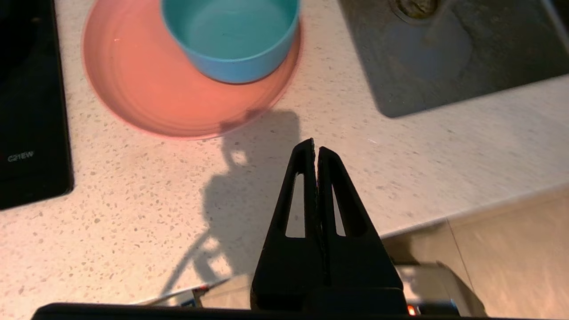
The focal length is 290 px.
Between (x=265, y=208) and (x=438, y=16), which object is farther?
(x=438, y=16)

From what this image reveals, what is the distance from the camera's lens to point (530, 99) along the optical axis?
0.928ft

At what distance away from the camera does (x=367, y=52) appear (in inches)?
11.58

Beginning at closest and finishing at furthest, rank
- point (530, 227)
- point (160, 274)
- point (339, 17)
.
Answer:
point (160, 274), point (339, 17), point (530, 227)

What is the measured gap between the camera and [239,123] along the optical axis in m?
0.252

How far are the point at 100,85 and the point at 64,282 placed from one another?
172mm

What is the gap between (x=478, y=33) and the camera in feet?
0.995

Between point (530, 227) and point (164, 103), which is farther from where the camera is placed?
point (530, 227)

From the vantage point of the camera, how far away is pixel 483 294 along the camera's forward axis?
3.333 ft

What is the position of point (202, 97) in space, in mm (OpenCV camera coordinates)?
(-80, -64, 273)

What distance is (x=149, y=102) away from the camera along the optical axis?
0.269 m

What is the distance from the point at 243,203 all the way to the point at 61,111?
0.632 ft

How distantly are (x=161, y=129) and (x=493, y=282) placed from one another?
1.222 m

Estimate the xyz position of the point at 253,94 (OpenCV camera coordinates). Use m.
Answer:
(-0.032, -0.065, 0.273)

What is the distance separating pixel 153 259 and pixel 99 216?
63 mm

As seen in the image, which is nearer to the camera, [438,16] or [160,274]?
[160,274]

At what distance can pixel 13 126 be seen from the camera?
0.862 feet

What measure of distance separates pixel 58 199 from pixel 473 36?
1.421ft

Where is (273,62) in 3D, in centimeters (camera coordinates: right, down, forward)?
(-1.2, -8.7, 24.7)

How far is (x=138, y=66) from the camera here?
276mm

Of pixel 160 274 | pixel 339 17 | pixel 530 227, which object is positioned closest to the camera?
pixel 160 274

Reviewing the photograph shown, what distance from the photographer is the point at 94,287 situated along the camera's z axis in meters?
0.239

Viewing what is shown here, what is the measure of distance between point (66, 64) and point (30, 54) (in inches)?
1.34
